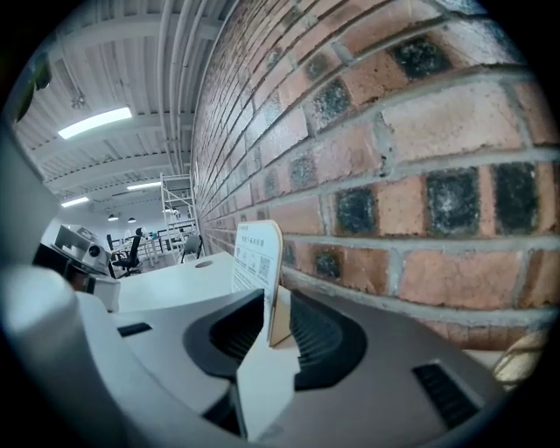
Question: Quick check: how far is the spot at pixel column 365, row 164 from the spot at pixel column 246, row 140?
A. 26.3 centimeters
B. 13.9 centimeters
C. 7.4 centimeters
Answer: A.

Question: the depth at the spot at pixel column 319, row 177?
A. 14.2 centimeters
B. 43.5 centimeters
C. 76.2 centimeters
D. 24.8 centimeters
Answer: A.

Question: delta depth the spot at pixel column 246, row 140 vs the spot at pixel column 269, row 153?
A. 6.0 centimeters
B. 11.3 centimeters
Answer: A.

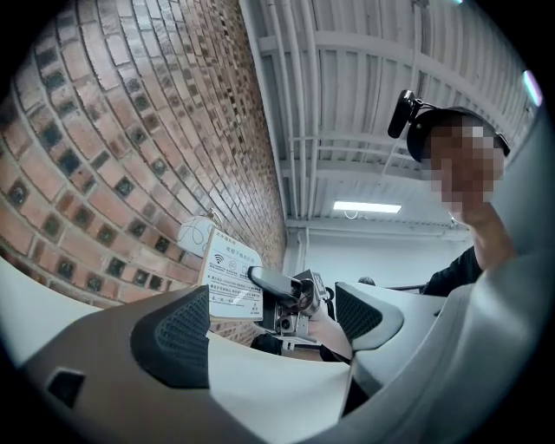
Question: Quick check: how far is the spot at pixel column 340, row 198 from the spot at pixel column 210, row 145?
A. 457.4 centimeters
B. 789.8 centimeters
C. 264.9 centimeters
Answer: C.

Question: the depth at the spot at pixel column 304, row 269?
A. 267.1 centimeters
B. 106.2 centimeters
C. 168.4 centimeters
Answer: A.

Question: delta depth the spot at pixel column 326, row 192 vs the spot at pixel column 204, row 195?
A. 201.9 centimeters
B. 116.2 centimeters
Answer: A.

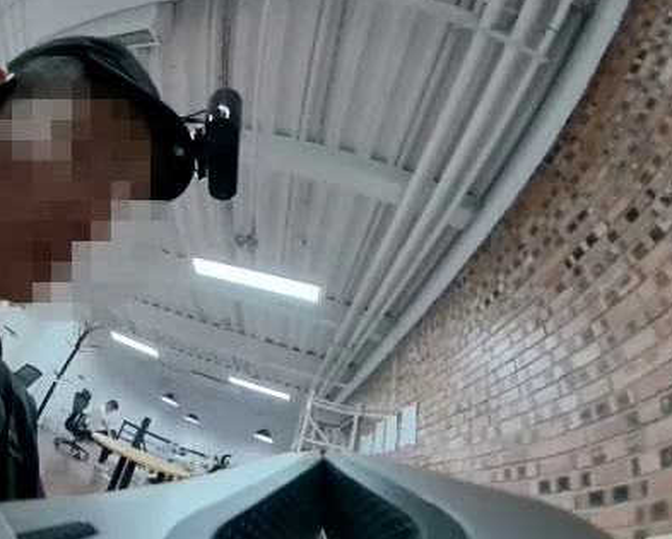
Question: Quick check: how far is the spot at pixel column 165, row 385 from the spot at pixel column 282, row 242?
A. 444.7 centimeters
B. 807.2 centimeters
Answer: A.

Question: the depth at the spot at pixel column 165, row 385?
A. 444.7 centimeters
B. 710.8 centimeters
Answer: A.

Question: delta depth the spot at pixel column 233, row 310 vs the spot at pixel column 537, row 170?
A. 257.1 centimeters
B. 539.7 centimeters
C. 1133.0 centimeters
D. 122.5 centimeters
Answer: A.

